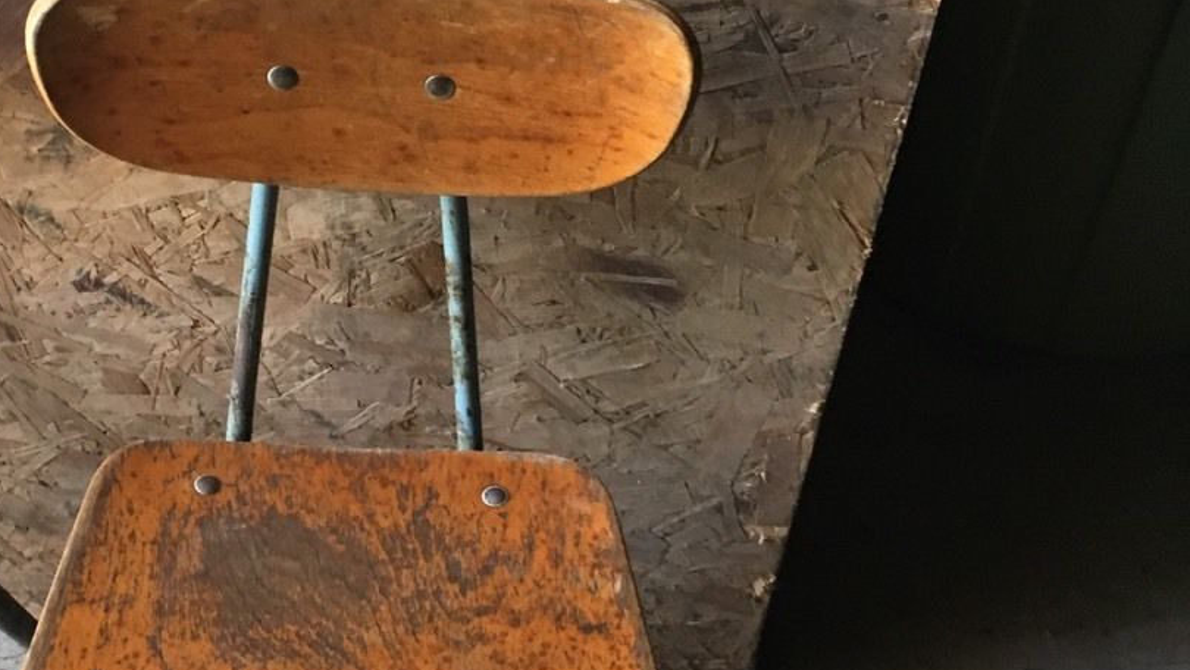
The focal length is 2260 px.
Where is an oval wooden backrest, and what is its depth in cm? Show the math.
Position in the image: (362, 72)
Opposite edges: (27, 53), (691, 91)
Size in the image = sqrt((691 - 27)**2 + (91 - 53)**2) = 665 px
Physical size ~ 35.0 cm
Distance from the camera = focal length * physical size / size in the image = 2260 * 35.0 / 665 = 118.9 cm
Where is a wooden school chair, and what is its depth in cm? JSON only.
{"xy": [350, 573], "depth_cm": 120.6}
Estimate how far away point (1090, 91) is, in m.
1.687
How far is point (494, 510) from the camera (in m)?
1.240
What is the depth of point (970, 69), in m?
1.724
